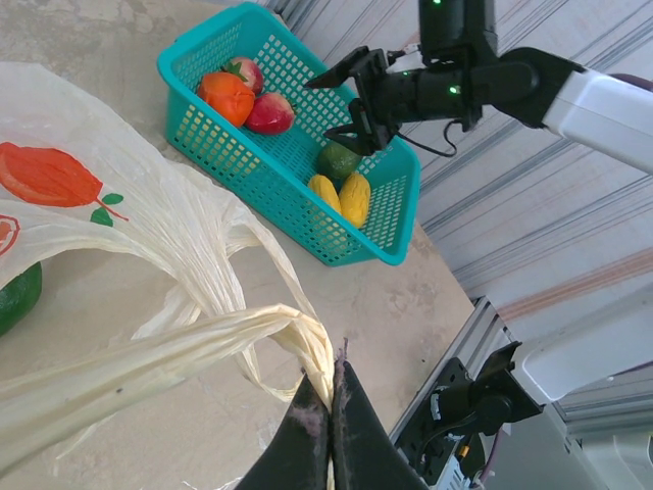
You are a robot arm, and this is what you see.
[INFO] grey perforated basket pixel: not found
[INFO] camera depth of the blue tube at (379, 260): not in this picture
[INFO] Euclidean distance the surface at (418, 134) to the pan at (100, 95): pan not found
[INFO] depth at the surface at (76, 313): 33.7 centimetres
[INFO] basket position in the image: (296, 153)
